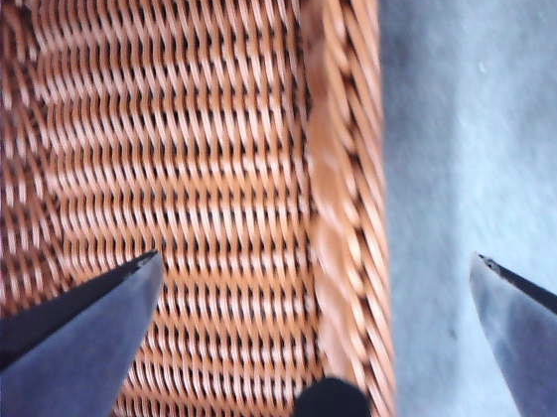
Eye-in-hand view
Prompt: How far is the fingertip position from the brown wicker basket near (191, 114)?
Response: 10 centimetres

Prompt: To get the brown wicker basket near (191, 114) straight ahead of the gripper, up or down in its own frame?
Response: up

